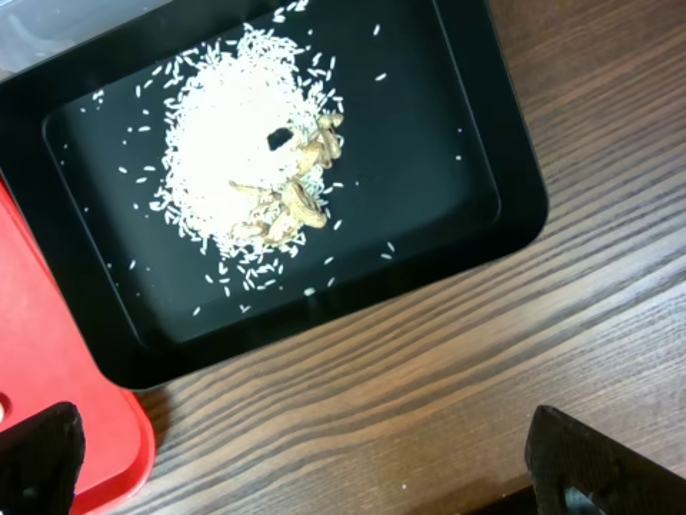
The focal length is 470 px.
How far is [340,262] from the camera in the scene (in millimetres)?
292

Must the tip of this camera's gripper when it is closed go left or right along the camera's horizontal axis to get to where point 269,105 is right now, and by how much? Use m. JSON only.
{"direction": "left", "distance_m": 0.035}

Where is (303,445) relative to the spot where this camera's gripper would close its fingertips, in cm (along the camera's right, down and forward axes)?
(-1.9, 9.4, 22.1)

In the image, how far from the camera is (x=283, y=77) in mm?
269

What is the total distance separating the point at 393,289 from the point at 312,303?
52 millimetres

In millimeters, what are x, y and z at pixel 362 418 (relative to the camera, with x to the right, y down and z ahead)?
(12, 108, 314)

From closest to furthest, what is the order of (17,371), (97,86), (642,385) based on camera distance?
(97,86) < (17,371) < (642,385)

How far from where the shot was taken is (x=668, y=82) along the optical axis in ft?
0.939

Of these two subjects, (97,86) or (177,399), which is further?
(177,399)

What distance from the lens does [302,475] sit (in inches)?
12.58

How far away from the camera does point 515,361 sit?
12.29 inches

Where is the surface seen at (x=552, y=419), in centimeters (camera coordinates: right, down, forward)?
(3.9, 3.0, 9.0)

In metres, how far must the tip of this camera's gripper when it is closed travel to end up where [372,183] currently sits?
0.207

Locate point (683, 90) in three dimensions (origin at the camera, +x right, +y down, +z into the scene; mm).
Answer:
(199, -98, 287)

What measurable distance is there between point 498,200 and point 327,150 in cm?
10.8

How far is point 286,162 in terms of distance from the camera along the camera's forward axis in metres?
0.271

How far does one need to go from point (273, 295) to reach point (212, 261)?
0.146ft

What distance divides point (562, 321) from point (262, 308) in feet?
0.632

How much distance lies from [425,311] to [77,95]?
0.826 ft

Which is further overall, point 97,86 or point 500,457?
point 500,457

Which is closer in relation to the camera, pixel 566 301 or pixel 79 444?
pixel 79 444

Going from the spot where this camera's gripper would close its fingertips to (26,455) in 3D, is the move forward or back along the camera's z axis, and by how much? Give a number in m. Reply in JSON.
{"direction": "back", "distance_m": 0.023}

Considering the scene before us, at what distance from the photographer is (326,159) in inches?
10.86

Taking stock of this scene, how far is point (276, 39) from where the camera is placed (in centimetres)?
26.6

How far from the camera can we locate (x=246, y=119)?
270mm

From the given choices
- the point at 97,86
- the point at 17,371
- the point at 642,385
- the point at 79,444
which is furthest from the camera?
the point at 642,385

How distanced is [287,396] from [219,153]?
0.164 metres
